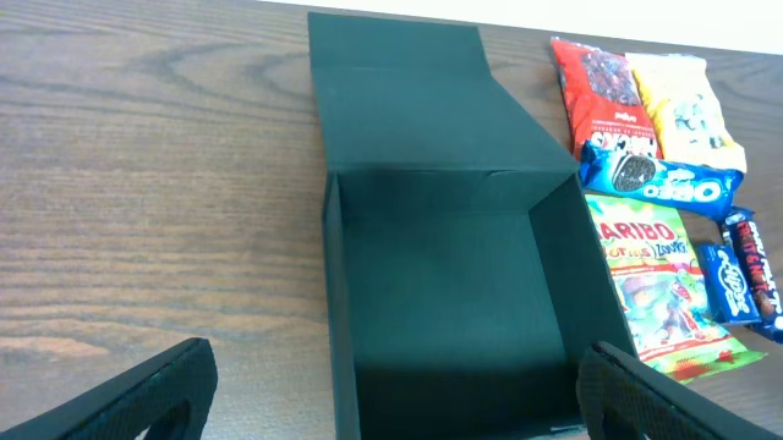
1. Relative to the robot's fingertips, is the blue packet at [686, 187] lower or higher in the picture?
higher
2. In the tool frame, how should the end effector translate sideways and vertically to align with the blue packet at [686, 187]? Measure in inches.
11.6 right; 2.8 down
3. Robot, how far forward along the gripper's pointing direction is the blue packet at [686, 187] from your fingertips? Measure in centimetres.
30.1
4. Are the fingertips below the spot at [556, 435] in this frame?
no
